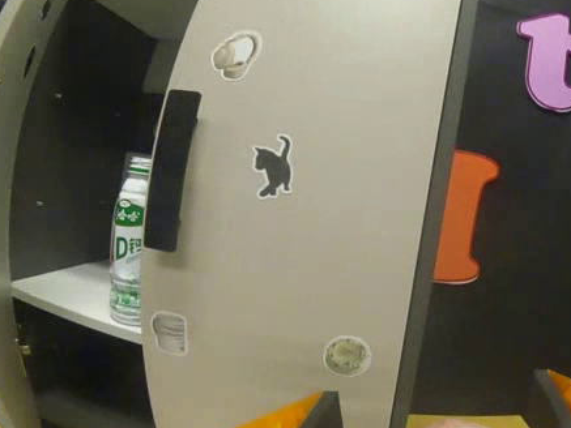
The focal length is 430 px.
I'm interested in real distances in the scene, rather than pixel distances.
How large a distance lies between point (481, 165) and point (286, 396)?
68.5cm

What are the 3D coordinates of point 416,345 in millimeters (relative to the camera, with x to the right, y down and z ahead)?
(120, 147, 375)

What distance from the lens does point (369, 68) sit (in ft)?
1.209

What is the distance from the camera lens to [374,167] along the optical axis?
1.215 feet

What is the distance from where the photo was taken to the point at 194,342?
0.395m

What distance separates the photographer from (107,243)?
0.742 metres

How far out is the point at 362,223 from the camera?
0.373 metres

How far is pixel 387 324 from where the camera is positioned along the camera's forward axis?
1.229 feet

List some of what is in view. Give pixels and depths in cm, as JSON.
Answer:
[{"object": "bottle", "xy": [127, 240], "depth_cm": 45.0}]

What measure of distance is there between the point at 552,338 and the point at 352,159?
0.830 m

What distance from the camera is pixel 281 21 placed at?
381 millimetres

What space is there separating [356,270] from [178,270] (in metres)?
0.170

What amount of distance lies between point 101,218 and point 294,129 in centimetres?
49.6

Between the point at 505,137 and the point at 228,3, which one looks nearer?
the point at 228,3

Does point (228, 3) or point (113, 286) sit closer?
point (228, 3)

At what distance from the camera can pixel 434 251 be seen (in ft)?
1.222

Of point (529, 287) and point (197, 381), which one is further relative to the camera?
point (529, 287)

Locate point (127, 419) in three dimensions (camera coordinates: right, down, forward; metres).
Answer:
(-0.296, 0.371, 0.588)
